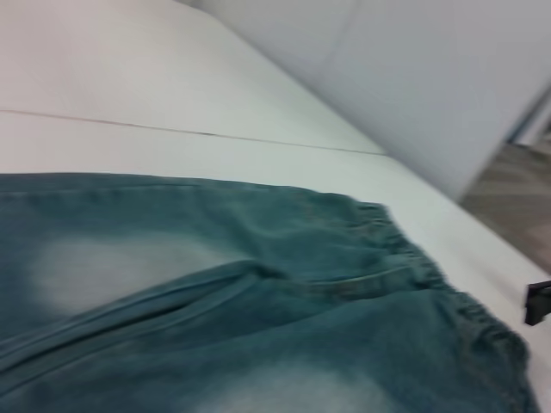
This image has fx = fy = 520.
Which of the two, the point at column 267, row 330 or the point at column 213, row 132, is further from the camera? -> The point at column 213, row 132.
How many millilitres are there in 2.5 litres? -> 2500 millilitres
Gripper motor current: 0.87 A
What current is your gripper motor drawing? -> 0.87 A
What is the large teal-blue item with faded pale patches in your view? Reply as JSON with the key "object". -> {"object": "denim garment"}
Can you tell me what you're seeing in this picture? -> A teal-blue denim garment with faded patches lies on a white surface, with a pale panel and a patch of brownish floor beyond it and a small dark object at the right edge.
